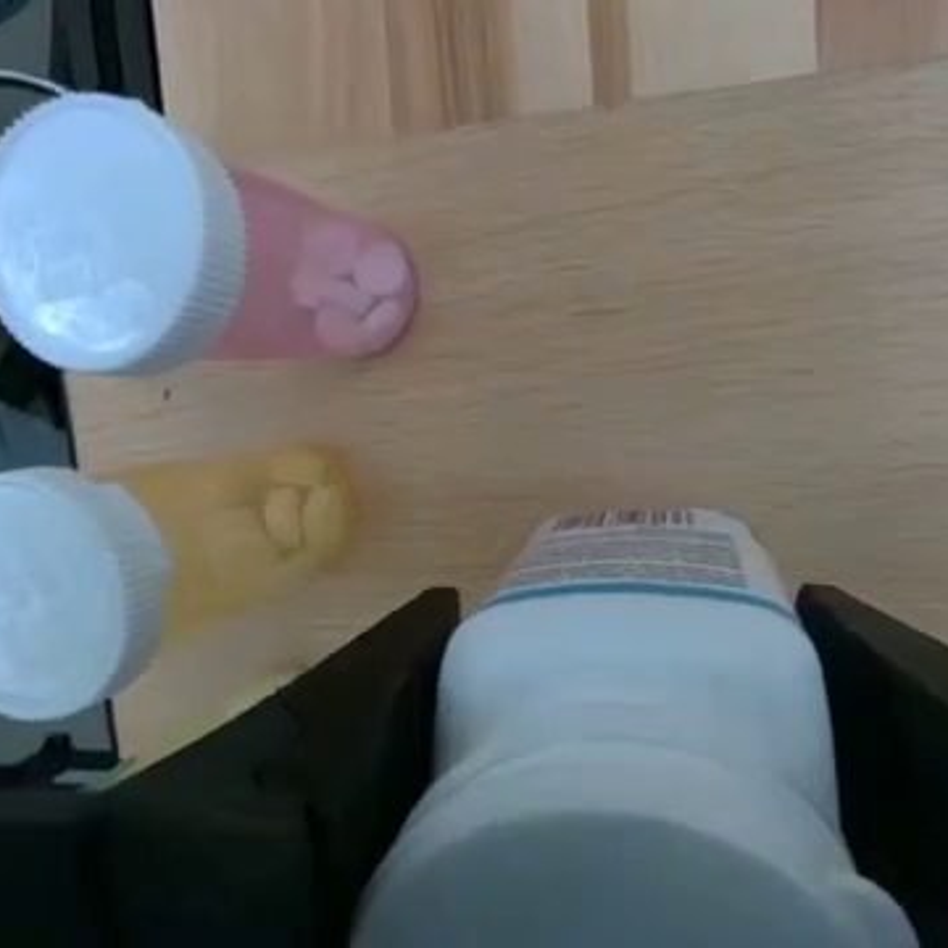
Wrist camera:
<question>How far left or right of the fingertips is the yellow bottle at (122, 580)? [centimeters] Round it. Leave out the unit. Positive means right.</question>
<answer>-5</answer>
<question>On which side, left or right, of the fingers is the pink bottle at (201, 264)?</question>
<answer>left</answer>
